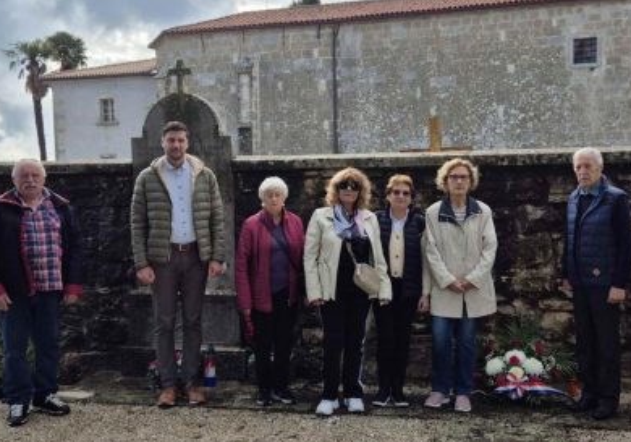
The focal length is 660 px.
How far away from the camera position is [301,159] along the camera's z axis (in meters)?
5.67

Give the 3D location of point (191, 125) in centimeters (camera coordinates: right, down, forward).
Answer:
(-107, -83, 576)

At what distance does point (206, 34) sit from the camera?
966 inches

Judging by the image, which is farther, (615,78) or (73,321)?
(615,78)

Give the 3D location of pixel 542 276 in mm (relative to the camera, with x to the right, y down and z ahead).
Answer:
(1847, 445, 5273)

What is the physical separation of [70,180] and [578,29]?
709 inches

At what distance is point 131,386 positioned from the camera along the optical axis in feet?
18.2

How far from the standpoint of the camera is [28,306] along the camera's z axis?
188 inches

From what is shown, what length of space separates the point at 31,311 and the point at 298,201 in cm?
224

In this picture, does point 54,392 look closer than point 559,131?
Yes

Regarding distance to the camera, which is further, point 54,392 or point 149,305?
point 149,305

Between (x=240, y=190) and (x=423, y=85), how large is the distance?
56.2ft

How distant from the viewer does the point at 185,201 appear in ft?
16.3

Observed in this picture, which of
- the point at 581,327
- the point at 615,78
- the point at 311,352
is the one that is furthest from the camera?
the point at 615,78

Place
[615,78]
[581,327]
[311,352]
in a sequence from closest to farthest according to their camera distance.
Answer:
[581,327] → [311,352] → [615,78]

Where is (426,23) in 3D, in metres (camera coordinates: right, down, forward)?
(3.66, -6.50, 21.52)

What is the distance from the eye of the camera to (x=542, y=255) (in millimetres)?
5268

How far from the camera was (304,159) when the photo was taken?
566cm

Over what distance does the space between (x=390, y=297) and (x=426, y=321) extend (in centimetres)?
103

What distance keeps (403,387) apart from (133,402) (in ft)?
6.84

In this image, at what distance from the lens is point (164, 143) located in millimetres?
5013

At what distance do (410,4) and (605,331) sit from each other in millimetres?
20005

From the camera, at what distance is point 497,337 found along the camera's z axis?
207 inches
